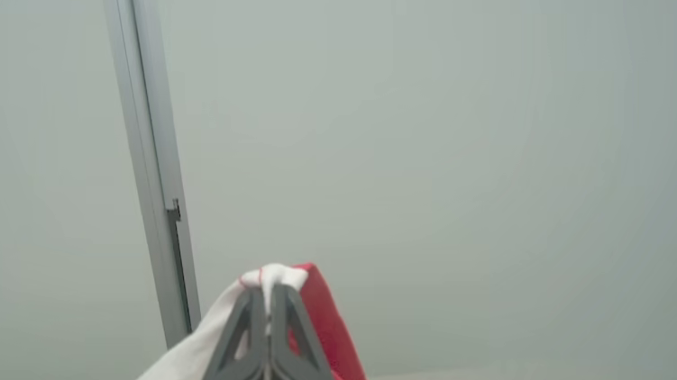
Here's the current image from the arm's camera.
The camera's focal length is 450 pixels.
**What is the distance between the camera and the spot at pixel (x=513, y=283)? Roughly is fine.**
725 millimeters

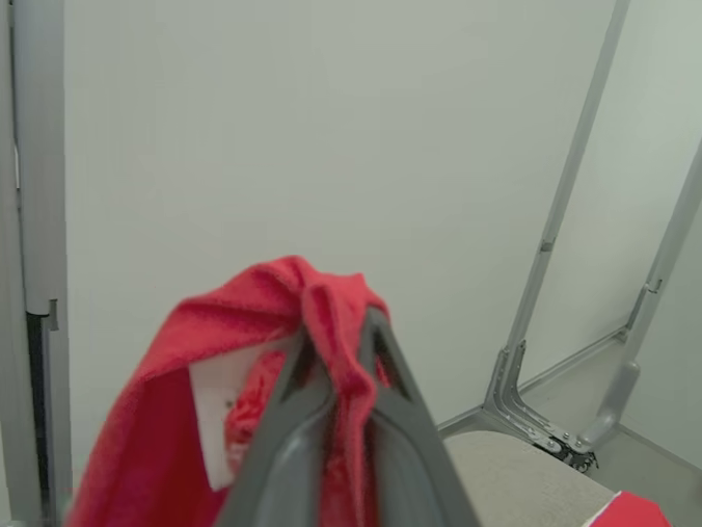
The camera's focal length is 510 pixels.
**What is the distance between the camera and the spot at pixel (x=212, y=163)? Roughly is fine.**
458 millimeters

